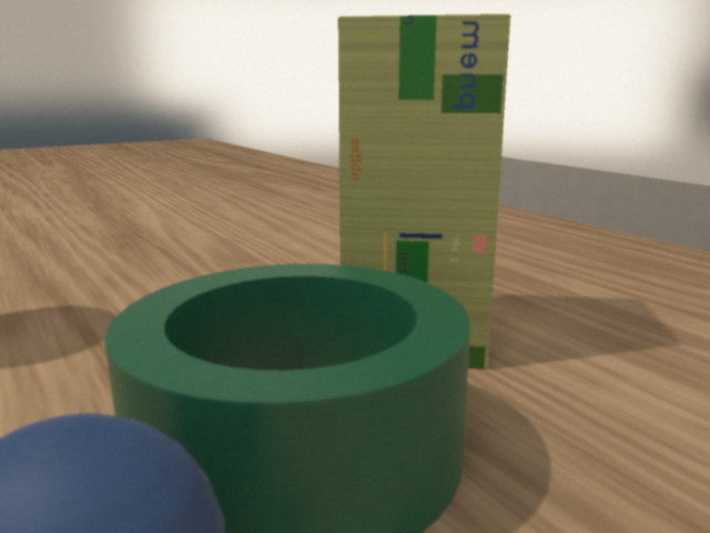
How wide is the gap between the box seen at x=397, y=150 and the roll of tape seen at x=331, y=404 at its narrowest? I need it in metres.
0.013
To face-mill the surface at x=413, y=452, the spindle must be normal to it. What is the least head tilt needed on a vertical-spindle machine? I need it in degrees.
90
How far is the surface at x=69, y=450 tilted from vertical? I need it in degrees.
80
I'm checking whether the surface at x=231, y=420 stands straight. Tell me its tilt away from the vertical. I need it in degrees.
0
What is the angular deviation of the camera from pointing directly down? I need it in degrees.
73
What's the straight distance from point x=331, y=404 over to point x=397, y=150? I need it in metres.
0.124
